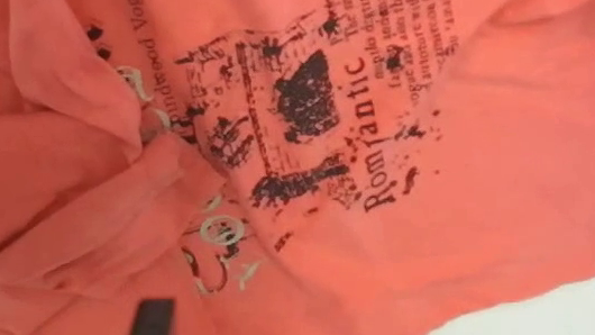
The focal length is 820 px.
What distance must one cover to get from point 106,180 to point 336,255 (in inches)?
6.35

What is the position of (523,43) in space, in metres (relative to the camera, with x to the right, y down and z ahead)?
(0.126, -0.069, 0.482)

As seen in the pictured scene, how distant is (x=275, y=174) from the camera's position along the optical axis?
1.548 ft

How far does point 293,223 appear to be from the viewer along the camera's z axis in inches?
19.23

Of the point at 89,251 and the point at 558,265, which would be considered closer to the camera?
the point at 89,251

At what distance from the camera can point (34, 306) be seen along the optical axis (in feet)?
1.56

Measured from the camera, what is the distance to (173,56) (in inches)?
16.90

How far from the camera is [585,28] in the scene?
1.598ft

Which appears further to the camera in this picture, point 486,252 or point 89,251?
point 486,252

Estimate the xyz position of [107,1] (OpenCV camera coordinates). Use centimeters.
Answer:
(-9.6, -8.3, 41.3)

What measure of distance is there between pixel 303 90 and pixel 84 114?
120 mm

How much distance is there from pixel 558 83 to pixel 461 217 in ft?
0.32

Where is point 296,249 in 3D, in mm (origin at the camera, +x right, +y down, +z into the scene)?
(-1, 49, 496)

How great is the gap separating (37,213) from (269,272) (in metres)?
0.15

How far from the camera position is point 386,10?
45.2 centimetres

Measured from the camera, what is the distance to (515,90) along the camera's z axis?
495 millimetres

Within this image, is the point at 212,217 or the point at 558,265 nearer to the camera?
the point at 212,217

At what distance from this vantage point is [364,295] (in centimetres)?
54.5

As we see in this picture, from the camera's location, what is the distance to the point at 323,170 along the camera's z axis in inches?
19.11

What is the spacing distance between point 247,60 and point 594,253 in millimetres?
287

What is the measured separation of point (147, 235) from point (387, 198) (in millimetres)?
150
